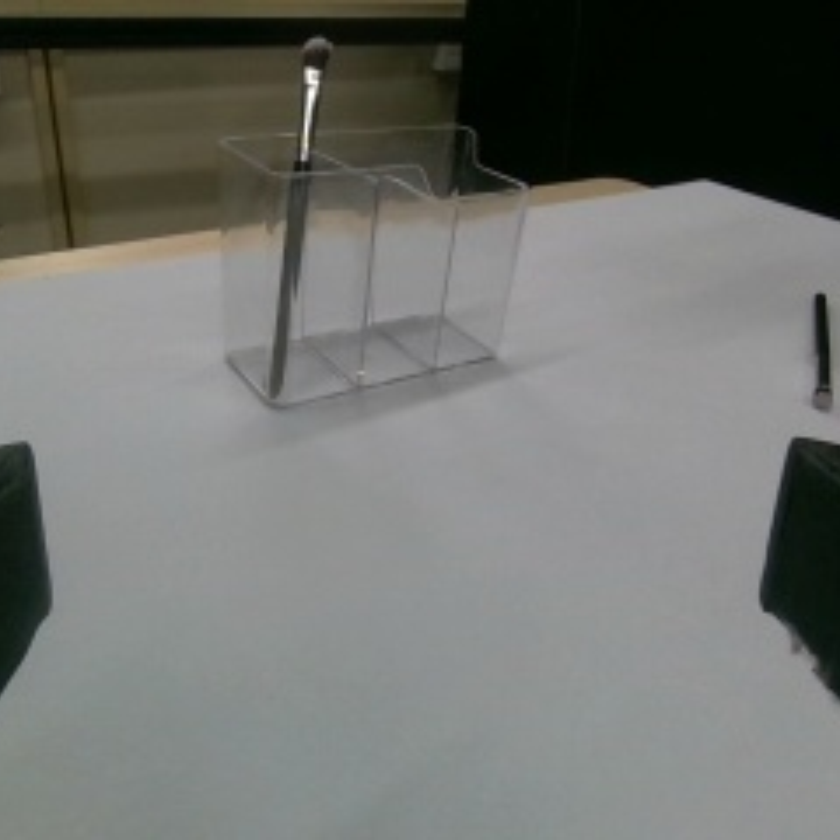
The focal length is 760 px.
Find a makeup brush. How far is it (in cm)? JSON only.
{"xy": [316, 50], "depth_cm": 32.5}
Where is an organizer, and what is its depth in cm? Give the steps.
Position in the image: (386, 306)
Edge pixels: (225, 272), (512, 258)
Size in the image = √((512 - 225)² + (272 - 258)²) = 287 px
Physical size ≈ 13.0 cm
Distance = focal length × physical size / size in the image = 760 × 13.0 / 287 = 34.4 cm
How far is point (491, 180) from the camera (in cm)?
35.5
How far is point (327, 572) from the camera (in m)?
0.25
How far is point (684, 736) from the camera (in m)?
0.20
